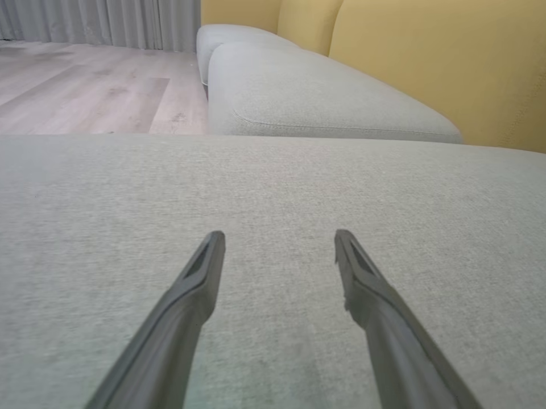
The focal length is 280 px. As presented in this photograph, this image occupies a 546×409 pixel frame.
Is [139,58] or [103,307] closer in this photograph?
[103,307]

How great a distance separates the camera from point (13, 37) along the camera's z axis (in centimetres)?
272.5

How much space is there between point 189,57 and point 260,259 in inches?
125.33

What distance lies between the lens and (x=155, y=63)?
242.6 cm

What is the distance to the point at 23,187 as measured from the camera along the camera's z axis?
200 millimetres

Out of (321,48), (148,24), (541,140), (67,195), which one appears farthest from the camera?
(148,24)

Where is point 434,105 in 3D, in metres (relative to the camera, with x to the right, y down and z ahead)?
(0.454, -0.280, 0.779)

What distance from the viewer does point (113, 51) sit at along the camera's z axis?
2696 mm

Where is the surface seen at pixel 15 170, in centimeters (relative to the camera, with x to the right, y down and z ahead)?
(-20.7, -2.8, 22.0)

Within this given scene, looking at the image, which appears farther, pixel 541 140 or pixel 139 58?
pixel 139 58

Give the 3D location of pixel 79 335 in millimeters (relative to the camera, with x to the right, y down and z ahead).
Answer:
(-83, 56, 116)

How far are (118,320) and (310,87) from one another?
62.2 cm

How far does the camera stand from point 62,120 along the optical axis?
124.4 cm

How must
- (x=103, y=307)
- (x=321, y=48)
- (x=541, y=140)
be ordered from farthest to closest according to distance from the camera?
(x=321, y=48) > (x=541, y=140) > (x=103, y=307)

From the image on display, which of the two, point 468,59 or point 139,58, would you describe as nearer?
point 468,59

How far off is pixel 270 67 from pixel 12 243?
772 mm

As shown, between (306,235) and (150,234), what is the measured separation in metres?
0.097

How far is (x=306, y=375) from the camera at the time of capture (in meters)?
0.113

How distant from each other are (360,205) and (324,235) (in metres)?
0.052

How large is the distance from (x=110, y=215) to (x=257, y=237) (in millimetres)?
97

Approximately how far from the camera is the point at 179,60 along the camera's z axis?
105.41 inches

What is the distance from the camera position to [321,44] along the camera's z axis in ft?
4.997

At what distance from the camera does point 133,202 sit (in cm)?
19.4
